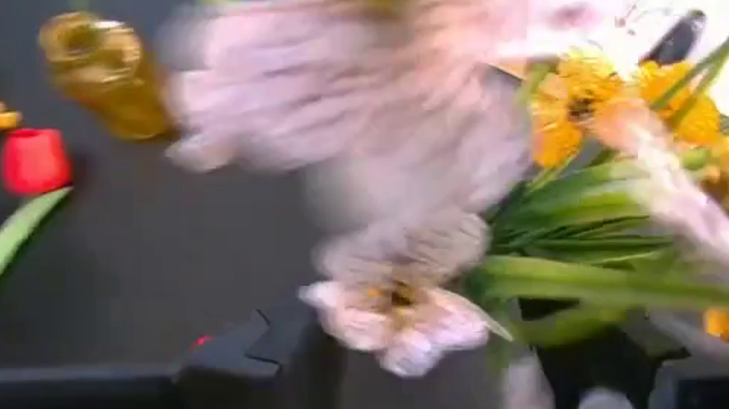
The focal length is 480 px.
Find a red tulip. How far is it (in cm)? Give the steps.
Pixel: (34, 159)
Edges: (36, 129), (36, 194)
Size in the image = 194 - 129 = 65 px
Real size ≈ 4.7 cm
Distance from the camera = focal length × real size / size in the image = 480 × 4.7 / 65 = 34.7 cm
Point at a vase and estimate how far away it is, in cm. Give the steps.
Pixel: (106, 74)
Edges: (83, 106), (138, 39)
Size in the image = √((138 - 83)² + (106 - 39)²) = 87 px
Real size ≈ 5.9 cm
Distance from the camera = focal length × real size / size in the image = 480 × 5.9 / 87 = 32.6 cm
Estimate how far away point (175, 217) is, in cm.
36.4
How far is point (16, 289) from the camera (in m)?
0.342
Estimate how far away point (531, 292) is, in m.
0.098
